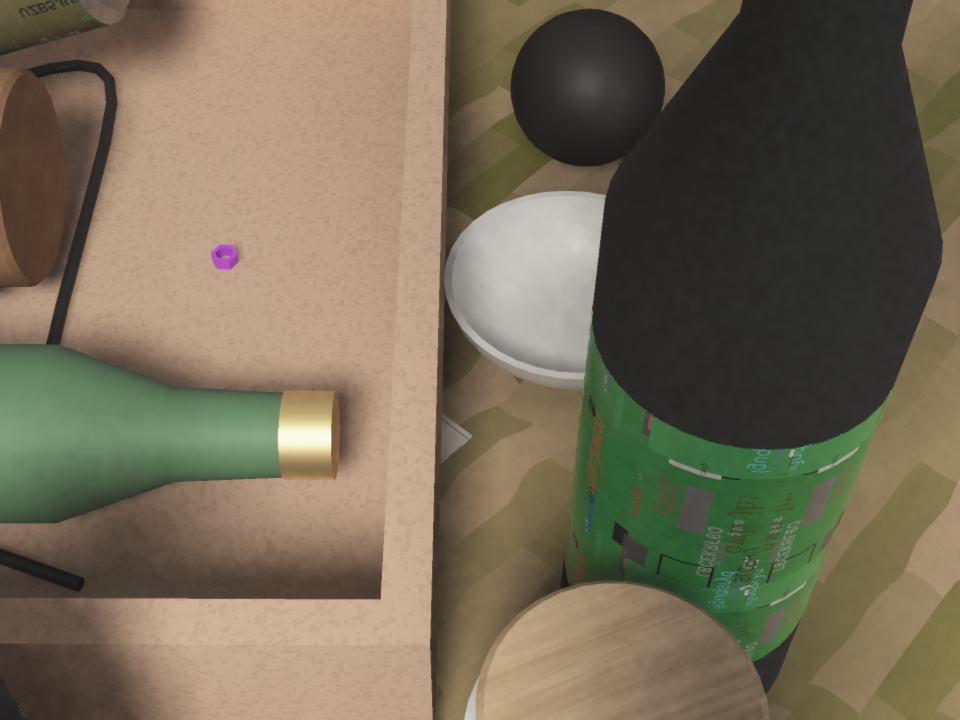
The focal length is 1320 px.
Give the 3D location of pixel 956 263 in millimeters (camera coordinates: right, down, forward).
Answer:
(199, -40, 552)

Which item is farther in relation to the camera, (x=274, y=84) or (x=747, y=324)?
(x=274, y=84)

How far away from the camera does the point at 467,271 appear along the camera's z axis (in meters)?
0.519

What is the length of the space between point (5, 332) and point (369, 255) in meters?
0.147

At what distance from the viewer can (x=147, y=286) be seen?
0.533 metres

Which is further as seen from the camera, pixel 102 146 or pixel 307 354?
pixel 102 146

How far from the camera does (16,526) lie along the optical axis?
0.459 m

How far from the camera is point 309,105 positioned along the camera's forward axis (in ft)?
1.994

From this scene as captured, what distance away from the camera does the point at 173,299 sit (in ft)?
1.734

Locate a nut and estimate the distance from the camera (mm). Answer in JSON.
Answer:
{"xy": [222, 253], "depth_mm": 543}

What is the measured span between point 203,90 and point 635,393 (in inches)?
14.63

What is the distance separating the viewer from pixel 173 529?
0.459 m

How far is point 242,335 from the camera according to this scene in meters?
0.517

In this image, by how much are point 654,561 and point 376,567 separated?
131 millimetres

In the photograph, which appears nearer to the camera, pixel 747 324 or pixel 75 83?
pixel 747 324

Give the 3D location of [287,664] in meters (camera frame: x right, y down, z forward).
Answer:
(-0.052, 0.083, 0.360)

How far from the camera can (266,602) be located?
359 millimetres

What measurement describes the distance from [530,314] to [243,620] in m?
0.209
